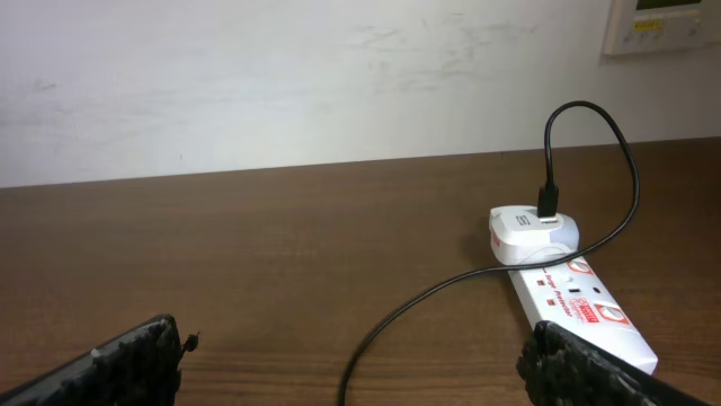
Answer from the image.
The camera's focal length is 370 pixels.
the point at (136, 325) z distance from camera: 34.0cm
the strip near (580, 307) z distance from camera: 27.4cm
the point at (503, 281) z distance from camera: 34.3cm
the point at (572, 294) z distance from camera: 28.6cm
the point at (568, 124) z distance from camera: 57.8cm
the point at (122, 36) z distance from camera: 54.8cm
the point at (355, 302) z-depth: 33.8cm
